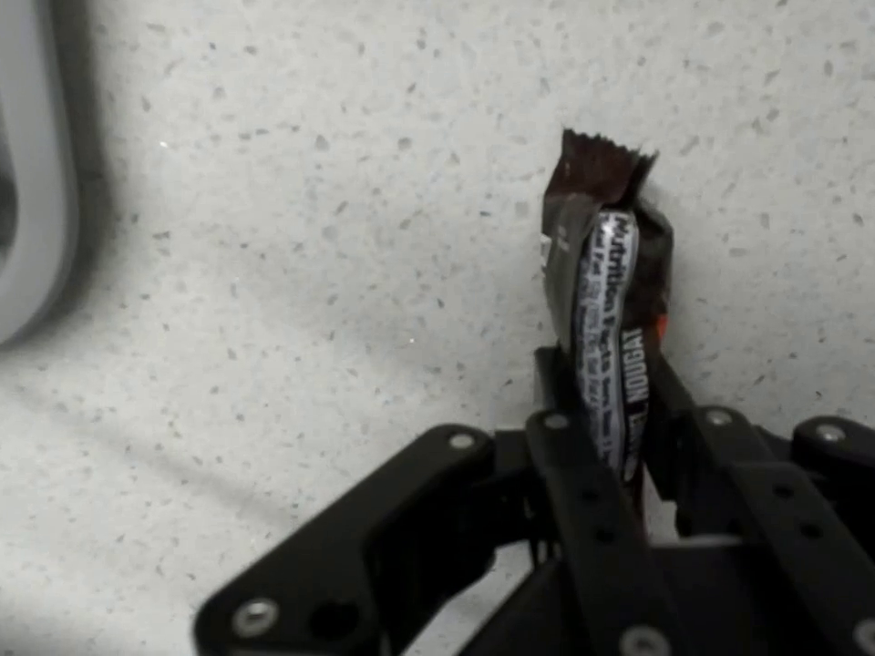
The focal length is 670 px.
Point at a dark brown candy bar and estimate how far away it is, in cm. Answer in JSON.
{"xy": [608, 240], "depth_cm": 12.6}
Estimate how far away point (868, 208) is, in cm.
15.2
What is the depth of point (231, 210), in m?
0.163
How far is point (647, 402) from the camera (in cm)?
14.4
